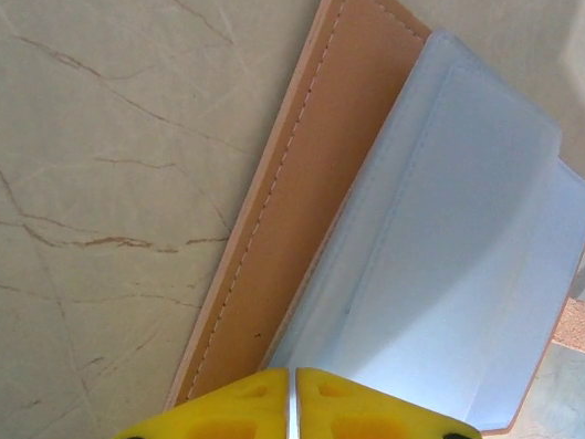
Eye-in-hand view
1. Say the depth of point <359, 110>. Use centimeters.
Roughly 8.9 centimeters.
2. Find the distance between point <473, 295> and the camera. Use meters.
Roughly 0.114 meters.
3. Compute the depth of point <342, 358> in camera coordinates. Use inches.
Roughly 3.8 inches.
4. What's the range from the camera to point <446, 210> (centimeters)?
Roughly 10.0 centimeters.
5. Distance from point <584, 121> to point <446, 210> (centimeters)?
Roughly 10.4 centimeters.
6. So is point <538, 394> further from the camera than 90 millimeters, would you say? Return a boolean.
True
